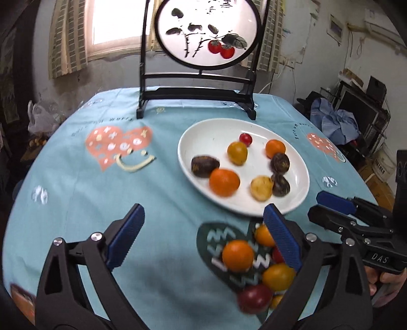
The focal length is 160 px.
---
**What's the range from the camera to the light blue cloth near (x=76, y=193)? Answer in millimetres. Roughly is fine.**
190 millimetres.

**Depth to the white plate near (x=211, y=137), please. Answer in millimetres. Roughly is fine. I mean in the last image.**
339 millimetres.

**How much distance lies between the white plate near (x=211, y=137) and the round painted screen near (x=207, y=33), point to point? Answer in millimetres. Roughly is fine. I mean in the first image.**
304 millimetres.

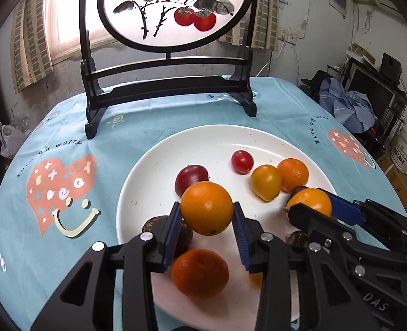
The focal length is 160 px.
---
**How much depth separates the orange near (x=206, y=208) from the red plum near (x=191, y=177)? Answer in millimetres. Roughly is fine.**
60 millimetres.

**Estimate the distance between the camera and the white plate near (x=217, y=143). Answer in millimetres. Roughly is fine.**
237 millimetres.

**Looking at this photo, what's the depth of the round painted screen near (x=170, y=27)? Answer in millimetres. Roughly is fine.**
223 millimetres.

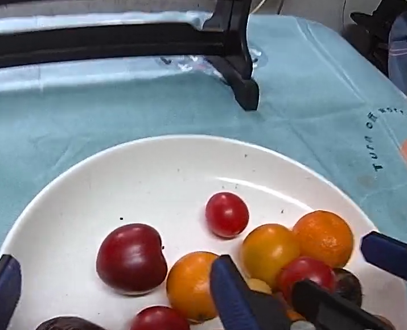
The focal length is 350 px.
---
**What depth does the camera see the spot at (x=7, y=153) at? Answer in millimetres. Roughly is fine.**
247 millimetres.

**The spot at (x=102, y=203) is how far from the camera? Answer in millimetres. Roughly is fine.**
223 millimetres.

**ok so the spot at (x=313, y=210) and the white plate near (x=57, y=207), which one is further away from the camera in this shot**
The spot at (x=313, y=210).

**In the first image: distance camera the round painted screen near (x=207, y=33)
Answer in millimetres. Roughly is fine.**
328 millimetres.

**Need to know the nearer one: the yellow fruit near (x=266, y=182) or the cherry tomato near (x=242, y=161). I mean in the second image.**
The yellow fruit.

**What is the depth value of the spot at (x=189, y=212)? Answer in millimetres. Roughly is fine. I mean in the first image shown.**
208 millimetres.

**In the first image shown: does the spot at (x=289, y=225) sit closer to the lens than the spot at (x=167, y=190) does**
Yes.

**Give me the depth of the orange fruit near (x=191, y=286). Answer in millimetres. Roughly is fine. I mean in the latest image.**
171 millimetres.

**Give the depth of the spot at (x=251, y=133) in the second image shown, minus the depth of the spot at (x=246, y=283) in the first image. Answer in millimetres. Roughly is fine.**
99 millimetres.

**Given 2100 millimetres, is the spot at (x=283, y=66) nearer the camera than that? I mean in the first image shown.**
Yes.

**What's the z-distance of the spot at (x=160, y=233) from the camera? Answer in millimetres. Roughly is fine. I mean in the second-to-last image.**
85 millimetres.

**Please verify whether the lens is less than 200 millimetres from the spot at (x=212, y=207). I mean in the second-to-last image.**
Yes.

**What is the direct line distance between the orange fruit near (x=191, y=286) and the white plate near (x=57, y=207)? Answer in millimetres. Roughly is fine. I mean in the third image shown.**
94 millimetres.

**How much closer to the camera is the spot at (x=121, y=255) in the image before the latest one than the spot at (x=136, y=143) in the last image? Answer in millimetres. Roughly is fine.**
175 millimetres.

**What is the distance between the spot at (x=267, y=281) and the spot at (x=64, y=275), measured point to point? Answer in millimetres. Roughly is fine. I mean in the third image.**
118 millimetres.

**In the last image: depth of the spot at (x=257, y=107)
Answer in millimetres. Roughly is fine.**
379 millimetres.

